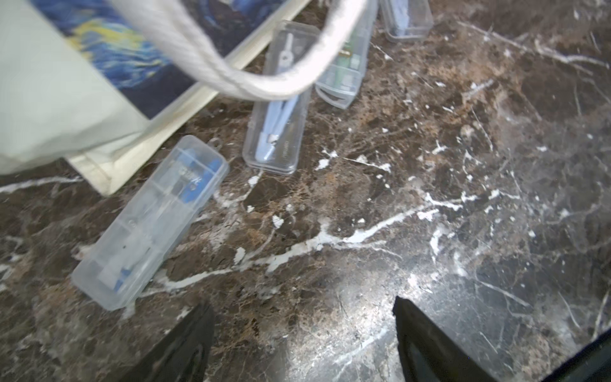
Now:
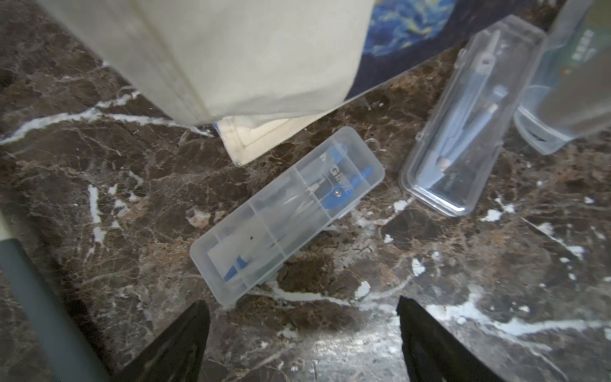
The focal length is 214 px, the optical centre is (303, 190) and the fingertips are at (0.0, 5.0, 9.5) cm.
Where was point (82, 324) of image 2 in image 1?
out of view
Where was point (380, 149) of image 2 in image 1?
[227, 144]
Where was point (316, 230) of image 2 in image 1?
[185, 223]
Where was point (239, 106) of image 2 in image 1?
[44, 148]
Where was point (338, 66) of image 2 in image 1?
[107, 101]
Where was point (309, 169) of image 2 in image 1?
[166, 177]
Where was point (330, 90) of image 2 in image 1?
[120, 117]
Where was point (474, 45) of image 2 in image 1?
[273, 48]
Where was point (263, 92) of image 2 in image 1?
[57, 134]
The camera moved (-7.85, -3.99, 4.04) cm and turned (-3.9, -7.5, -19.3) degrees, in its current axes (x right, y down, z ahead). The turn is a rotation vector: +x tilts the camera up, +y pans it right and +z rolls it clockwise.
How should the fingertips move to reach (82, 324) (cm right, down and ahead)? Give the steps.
Match in image 1: out of view, so can't triangulate
Depth: about 13.7 cm
Right of the camera: about -14.2 cm
Down from the camera: about 8.1 cm
Offset = (right, down, depth) - fingertips = (-14.2, 8.1, 13.7) - (0.0, 5.0, 9.5) = (-14.2, 3.1, 4.2) cm
Would the fingertips close on that exact spot? no
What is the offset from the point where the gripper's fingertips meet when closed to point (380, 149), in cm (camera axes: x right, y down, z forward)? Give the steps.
Match in image 1: (227, 144)
Lens distortion: small
Without the rotation = (227, 144) rotated by (3.9, 7.5, 19.3) degrees = (277, 113)
Disparity in x = 277 - 380 = -103 px
Pixels from centre = 277 - 303 = -26 px
Depth = (focal length * move right - pixels from centre * move ahead) / disparity = (214 * (-7.85) - (-26) * 4.04) / (-103) = (-1679.9 - (-105.04)) / (-103) = -1574.86 / (-103) = 15.3 cm
Right of the camera: about 5.5 cm
Down from the camera: about -2.7 cm
Offset = (right, down, depth) - fingertips = (5.5, -2.7, 15.3) - (0.0, 5.0, 9.5) = (5.5, -7.7, 5.8) cm
Would the fingertips close on that exact spot? no
